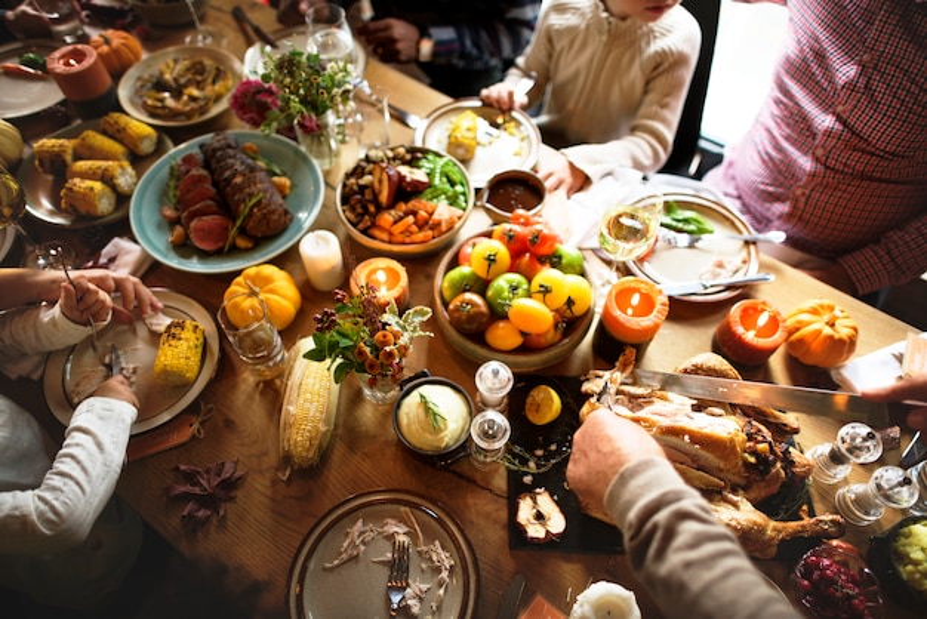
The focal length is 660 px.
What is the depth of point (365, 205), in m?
1.146
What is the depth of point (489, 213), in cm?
116.4
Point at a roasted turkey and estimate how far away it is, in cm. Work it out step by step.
Pixel: (718, 449)
Opposite edges: (612, 369), (840, 535)
Span in pixels = sqrt((840 - 612)**2 + (535 - 369)**2) = 282 px
Real span ~ 37.8 cm
Distance = focal length * real span / span in pixels = 660 * 37.8 / 282 = 88.5 cm
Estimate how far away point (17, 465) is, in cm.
90.1
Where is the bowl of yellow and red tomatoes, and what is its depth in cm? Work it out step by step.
Pixel: (514, 295)
Opposite edges: (434, 288), (594, 302)
Span in pixels = sqrt((594 - 434)**2 + (302 - 288)**2) = 161 px
Real span ~ 24.3 cm
Distance = focal length * real span / span in pixels = 660 * 24.3 / 161 = 99.6 cm
